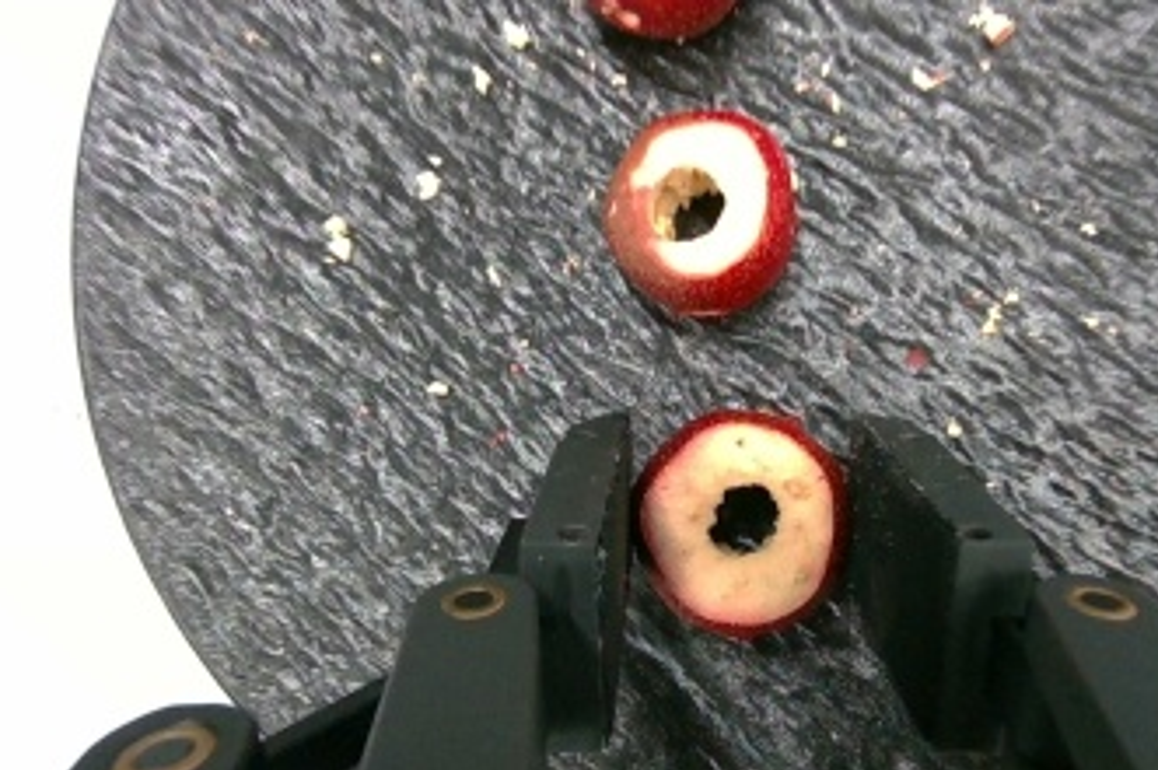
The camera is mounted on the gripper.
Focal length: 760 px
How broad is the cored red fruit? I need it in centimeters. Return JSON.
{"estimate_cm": 2.2}
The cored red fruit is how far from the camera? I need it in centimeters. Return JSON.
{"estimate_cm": 8.6}
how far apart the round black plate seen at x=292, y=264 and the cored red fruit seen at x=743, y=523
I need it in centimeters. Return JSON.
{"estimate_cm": 9.5}
